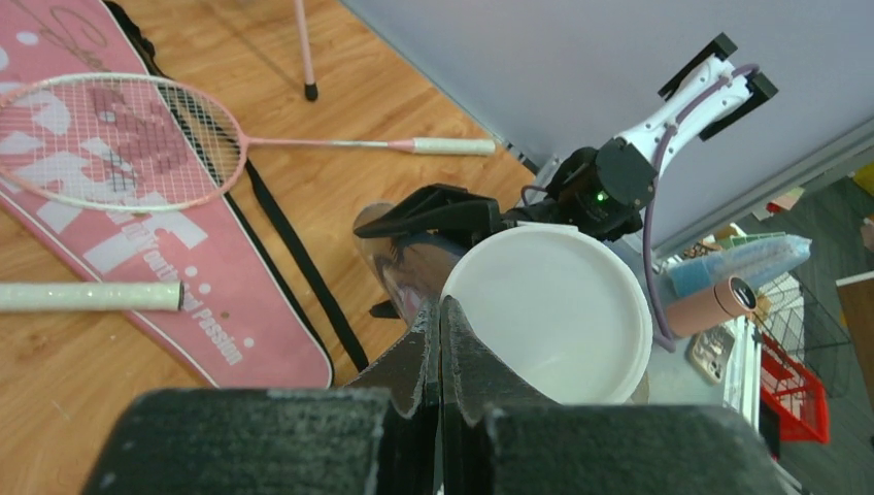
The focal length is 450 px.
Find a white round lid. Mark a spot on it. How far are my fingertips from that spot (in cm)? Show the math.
Where the fingertips would meet: pixel (440, 304), depth ≈ 14.9 cm
White round lid: pixel (547, 293), depth ≈ 14.8 cm
Ahead = object depth - fingertip depth = 14.8 - 14.9 = -0.1 cm
Right of the fingertips ≈ 3.5 cm
Down from the fingertips ≈ -0.4 cm
Straight-line distance = sqrt(ahead^2 + right^2 + down^2) = sqrt((-0.1)^2 + 3.5^2 + (-0.4)^2) = 3.5 cm
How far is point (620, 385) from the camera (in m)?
0.139
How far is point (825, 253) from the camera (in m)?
3.382
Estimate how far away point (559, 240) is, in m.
0.144
